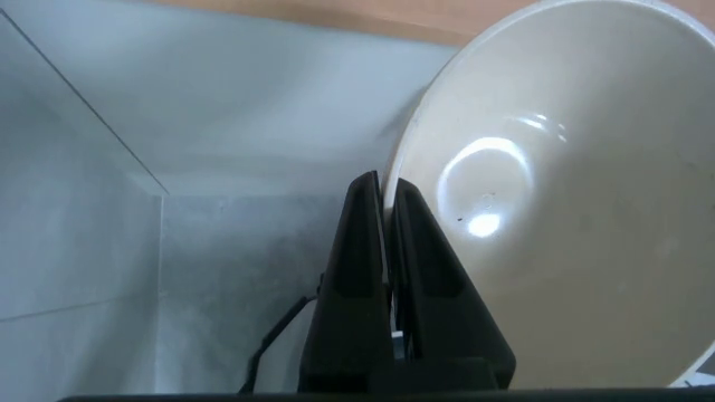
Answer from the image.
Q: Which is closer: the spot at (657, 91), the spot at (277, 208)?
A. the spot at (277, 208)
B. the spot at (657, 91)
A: B
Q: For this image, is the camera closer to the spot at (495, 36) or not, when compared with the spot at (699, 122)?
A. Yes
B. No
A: A
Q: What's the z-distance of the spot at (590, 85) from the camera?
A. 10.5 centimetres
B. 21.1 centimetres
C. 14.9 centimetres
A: C
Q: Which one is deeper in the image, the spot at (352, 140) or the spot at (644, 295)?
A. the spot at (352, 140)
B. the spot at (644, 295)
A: A
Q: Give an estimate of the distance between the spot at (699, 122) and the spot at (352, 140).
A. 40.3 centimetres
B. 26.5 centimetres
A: A
